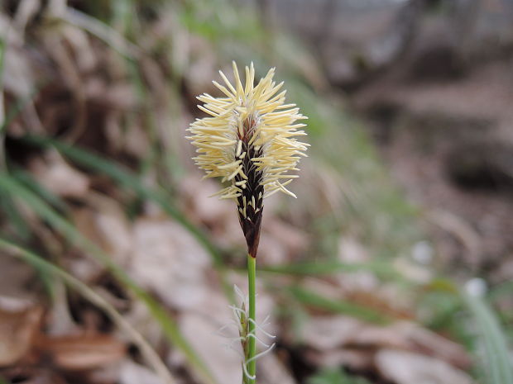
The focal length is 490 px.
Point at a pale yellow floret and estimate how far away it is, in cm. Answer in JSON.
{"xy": [262, 137], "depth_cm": 5.5}
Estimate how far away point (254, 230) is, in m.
0.056
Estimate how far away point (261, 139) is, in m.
0.056
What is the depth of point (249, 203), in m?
0.056
